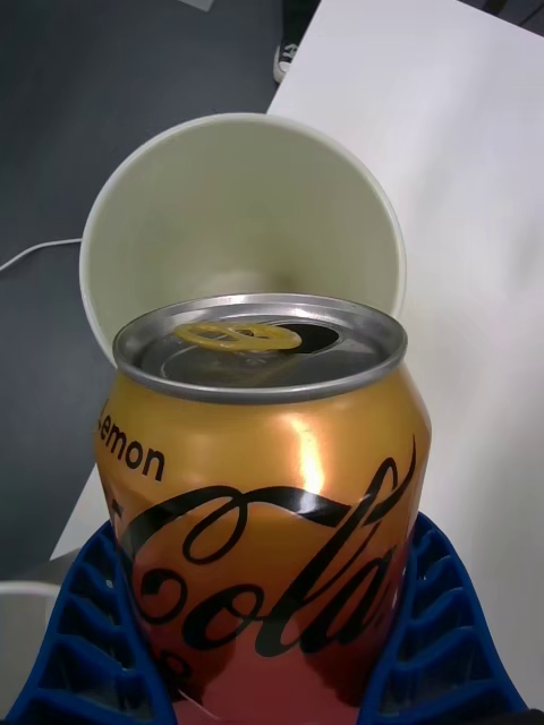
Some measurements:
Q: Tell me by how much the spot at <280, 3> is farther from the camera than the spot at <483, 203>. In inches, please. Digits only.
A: 36.1
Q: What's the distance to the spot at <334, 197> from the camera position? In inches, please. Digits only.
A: 12.8
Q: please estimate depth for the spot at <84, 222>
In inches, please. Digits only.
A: 52.4
